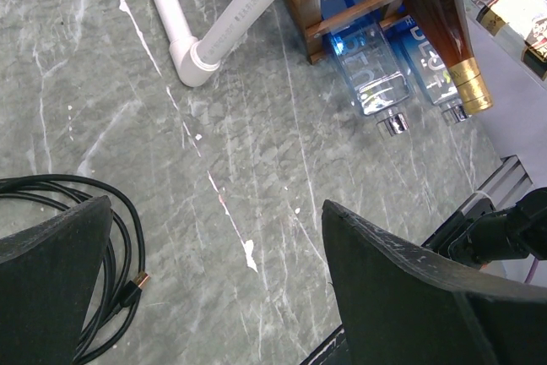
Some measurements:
Question: If the wine bottle @ (433, 2) had to be moved to sit on the centre marker, should it go right or left?
Answer: Left.

Question: Would the horizontal pixel coordinate of the centre be larger than that of the wine bottle @ (433, 2)?
Answer: No.

